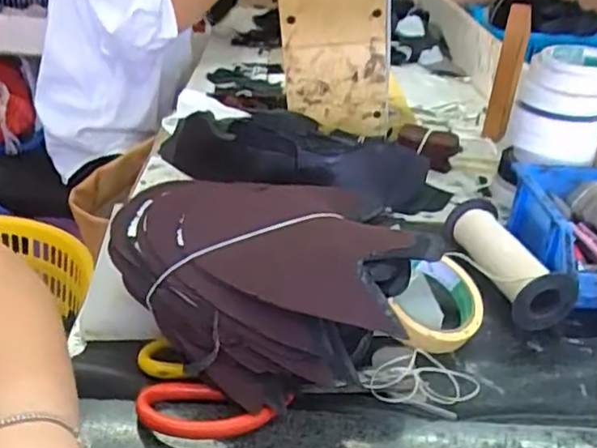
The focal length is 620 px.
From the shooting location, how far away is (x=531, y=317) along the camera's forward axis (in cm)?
53.8

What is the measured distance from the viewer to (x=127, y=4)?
1097 millimetres

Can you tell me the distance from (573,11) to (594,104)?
1.741 m

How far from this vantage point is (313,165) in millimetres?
706

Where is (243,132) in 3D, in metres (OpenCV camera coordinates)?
(-0.063, -0.105, 0.717)

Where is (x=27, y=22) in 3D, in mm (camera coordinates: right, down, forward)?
(-833, -618, 1936)

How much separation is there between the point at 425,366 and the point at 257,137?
13.30 inches

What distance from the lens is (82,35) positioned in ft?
3.945

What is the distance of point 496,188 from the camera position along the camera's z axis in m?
0.780

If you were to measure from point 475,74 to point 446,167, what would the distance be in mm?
542

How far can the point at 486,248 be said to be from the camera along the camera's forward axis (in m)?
0.613

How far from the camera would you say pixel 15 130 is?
2085 mm

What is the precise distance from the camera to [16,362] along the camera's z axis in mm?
257

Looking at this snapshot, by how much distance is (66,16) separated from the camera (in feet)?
3.961

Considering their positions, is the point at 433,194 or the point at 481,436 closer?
the point at 481,436

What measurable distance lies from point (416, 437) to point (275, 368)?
4.13 inches

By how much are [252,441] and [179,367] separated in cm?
8.0

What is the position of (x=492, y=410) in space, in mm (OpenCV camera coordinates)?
(142, 137, 448)

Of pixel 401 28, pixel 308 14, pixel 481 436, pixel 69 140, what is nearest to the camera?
pixel 481 436

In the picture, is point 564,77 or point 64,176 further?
point 64,176

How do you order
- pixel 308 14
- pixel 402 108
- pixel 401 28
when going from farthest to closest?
pixel 401 28 → pixel 402 108 → pixel 308 14

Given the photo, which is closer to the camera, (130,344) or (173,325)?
(173,325)

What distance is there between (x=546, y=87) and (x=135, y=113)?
807 millimetres
